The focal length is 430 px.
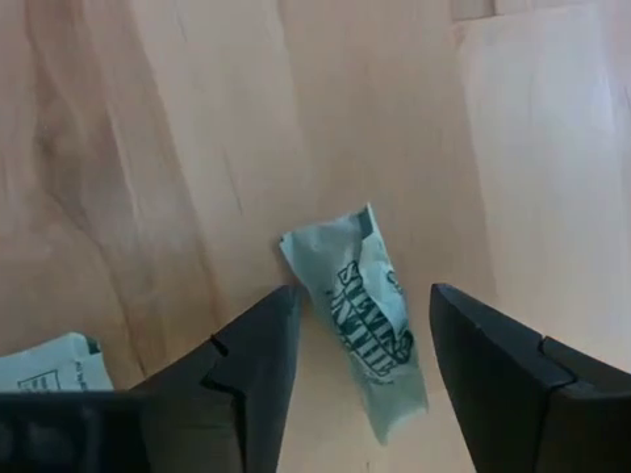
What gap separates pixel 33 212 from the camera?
9.9 cm

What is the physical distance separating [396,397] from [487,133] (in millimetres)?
73

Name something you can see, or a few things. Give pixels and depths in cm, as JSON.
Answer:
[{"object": "crumpled sachet", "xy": [362, 322], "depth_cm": 10.4}]

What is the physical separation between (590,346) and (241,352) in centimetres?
10.4

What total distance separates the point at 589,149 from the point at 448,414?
3.26 inches

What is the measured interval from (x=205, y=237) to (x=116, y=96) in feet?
0.12

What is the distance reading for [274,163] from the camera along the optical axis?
105 millimetres

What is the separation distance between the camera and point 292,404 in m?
0.11

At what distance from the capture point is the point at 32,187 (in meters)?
0.10

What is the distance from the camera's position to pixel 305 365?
0.11 m

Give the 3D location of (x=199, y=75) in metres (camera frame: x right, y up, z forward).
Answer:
(-0.027, 0.038, 0.101)

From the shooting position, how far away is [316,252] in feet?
0.35

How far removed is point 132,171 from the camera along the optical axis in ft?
0.33

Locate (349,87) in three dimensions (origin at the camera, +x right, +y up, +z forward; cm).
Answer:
(0.8, 3.7, 10.6)

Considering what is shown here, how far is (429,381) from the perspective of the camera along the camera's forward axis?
0.12m
